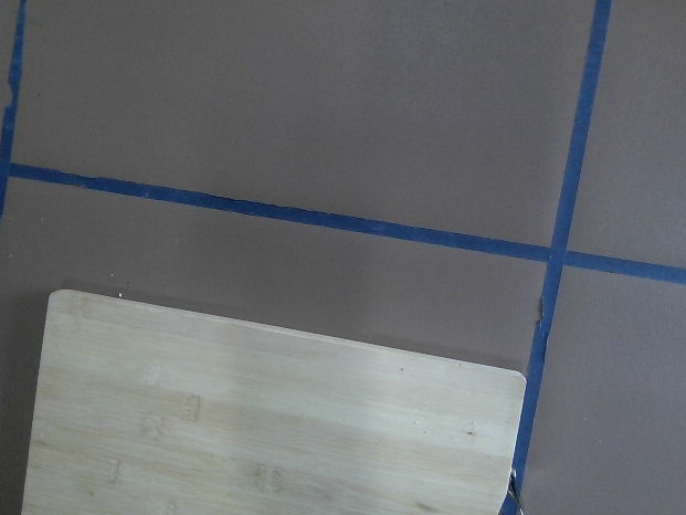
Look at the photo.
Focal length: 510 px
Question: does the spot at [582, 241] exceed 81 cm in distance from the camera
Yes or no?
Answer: no

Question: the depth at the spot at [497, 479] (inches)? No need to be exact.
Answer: Estimated at 13 in.

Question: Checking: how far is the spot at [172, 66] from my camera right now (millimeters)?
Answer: That's 365 mm.

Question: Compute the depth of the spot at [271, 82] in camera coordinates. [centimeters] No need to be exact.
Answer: Looks like 36 cm.

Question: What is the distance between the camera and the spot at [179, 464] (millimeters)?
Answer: 357 mm or so.

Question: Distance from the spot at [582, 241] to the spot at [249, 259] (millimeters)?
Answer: About 229 mm, straight-line.

